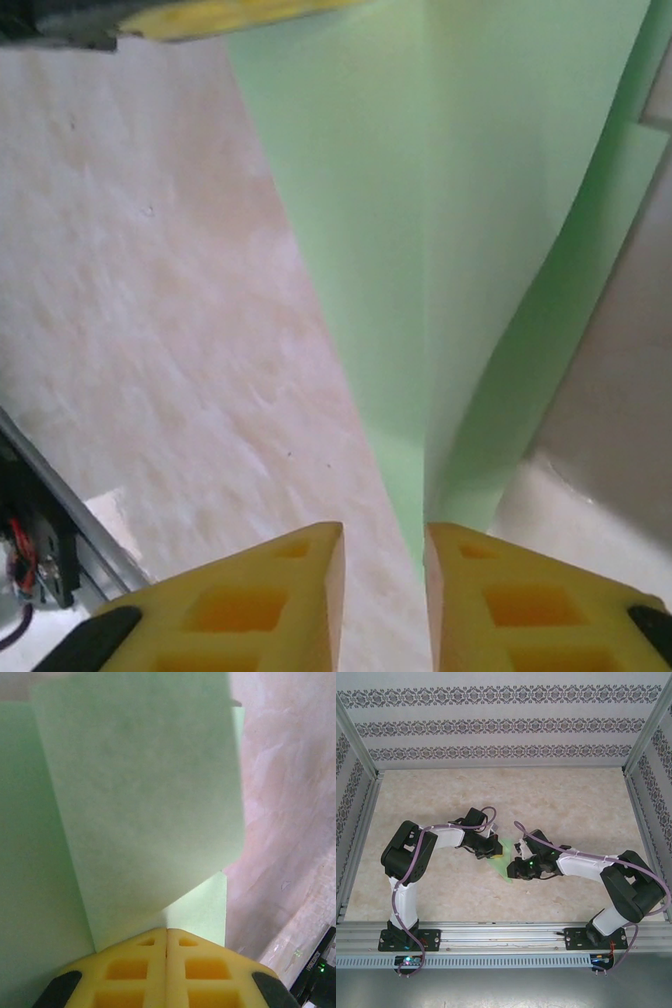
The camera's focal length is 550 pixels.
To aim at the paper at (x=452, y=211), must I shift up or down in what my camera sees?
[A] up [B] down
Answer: A
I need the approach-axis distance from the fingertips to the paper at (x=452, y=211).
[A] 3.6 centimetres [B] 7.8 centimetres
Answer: A
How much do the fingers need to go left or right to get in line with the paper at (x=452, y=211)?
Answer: 1.3 centimetres right
